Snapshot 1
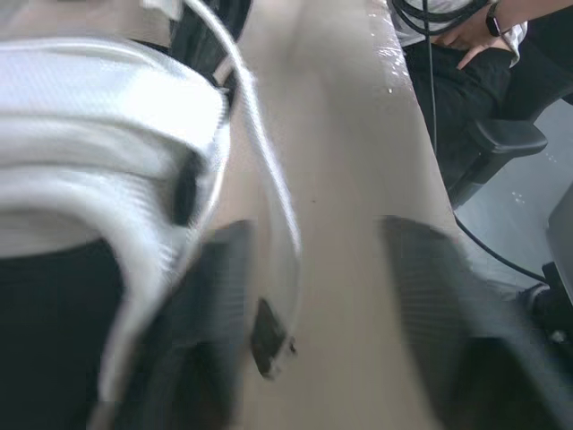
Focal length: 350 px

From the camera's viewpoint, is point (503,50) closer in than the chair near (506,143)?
No.
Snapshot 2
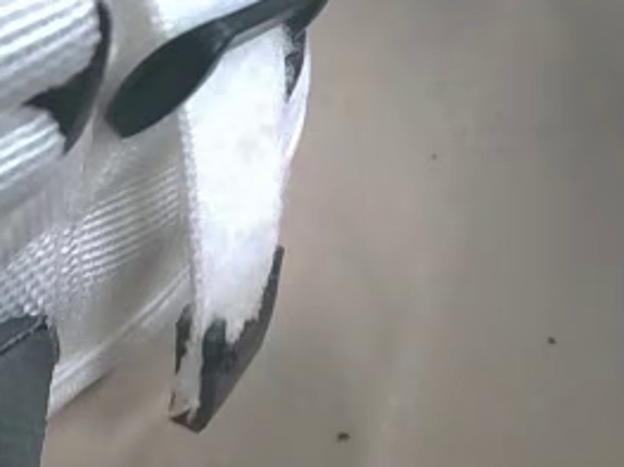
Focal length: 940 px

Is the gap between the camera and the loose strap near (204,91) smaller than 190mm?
Yes.
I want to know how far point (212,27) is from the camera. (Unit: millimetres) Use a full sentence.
Point (212,27) sits 90mm from the camera.
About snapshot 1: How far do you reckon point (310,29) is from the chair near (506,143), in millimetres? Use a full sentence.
The segment joining point (310,29) and the chair near (506,143) has a length of 512mm.
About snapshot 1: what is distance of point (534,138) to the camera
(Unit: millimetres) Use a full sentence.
The photo places point (534,138) at a depth of 697mm.
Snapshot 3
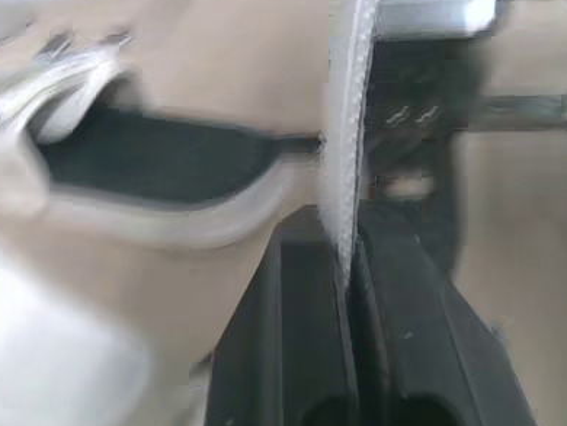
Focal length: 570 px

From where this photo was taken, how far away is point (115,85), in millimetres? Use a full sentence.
In camera coordinates, point (115,85) has a depth of 331mm.
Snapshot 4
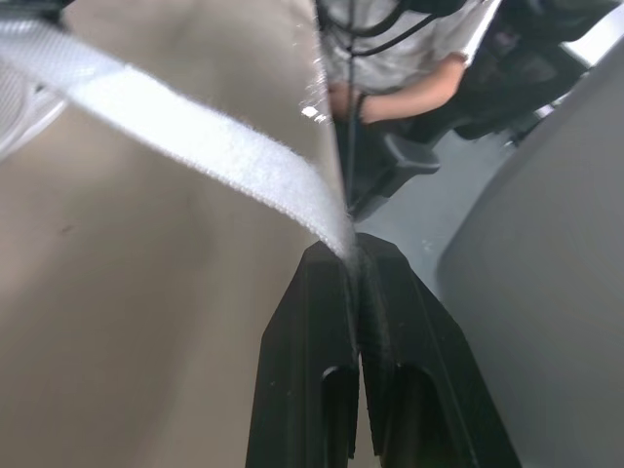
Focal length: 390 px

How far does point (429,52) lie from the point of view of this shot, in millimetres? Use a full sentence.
The distance from the camera to point (429,52) is 869mm.
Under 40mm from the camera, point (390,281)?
No.
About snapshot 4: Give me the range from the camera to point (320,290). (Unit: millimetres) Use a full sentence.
The camera is separated from point (320,290) by 69mm.
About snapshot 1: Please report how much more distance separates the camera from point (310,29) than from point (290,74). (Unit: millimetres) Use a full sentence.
Behind point (290,74), at a greater camera distance, sits point (310,29), by 41mm.
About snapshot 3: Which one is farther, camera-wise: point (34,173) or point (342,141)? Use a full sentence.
In terms of distance to the camera, between point (34,173) and point (342,141) the larger belongs to point (34,173).
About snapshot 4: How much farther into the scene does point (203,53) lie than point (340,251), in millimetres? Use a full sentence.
Relative to the camera, point (203,53) is deeper than point (340,251) by 160mm.
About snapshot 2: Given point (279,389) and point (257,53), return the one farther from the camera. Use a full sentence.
Comparing how far point (279,389) and point (257,53) are from the camera, the farther is point (279,389).
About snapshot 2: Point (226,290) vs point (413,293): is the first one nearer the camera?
Yes.
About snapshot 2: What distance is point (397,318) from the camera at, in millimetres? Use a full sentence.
The distance between the camera and point (397,318) comes out to 166mm.
